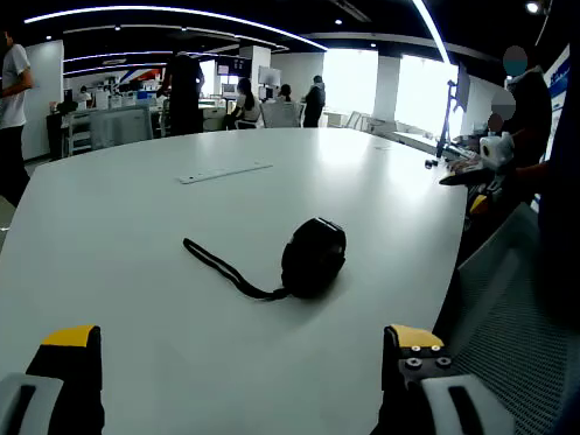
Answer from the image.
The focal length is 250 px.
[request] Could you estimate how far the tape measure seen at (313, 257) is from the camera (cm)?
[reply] 27.8
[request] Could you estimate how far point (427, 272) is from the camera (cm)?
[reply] 37.1
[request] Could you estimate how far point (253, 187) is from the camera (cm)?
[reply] 58.7
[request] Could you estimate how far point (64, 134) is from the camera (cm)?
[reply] 190.7
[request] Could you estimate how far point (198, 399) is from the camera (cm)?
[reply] 15.9
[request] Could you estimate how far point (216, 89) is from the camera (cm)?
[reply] 480.4
